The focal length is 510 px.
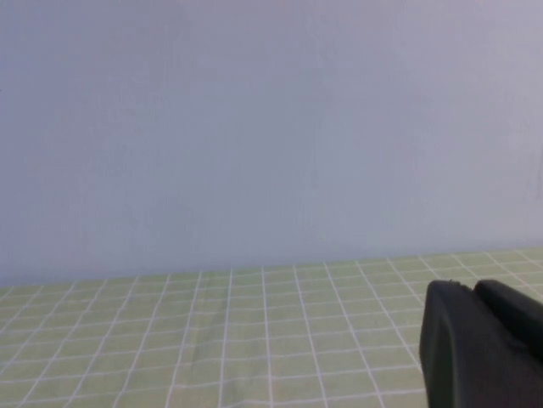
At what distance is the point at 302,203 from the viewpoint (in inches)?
31.44

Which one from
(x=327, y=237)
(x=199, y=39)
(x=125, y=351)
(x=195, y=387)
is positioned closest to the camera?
(x=195, y=387)

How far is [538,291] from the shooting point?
0.651 meters

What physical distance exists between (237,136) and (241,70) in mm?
94

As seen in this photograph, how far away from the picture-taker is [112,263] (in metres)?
0.829

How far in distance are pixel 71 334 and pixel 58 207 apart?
23.0 cm

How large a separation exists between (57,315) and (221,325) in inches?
9.47

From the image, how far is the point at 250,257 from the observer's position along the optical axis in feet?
2.715

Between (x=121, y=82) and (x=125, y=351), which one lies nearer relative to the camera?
(x=125, y=351)

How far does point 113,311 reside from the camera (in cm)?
69.9

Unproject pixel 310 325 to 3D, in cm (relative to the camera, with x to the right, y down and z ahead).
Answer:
(5.0, 13.7, 61.0)

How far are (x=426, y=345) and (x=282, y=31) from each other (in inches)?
25.58

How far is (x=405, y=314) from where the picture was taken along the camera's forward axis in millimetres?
621

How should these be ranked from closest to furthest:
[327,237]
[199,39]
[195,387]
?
[195,387] → [199,39] → [327,237]

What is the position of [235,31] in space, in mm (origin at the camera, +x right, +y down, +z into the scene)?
(-45, -243, 699)

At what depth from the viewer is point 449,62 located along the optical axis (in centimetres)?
72.9

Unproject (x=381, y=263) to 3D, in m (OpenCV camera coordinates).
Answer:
(0.173, 0.081, 0.787)

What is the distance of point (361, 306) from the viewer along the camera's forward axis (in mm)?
649

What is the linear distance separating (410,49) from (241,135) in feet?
0.872

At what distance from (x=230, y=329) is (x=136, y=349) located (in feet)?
0.362

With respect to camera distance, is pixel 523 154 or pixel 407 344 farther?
pixel 523 154

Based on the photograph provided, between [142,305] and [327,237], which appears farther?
[327,237]

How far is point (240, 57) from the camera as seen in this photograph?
713 millimetres
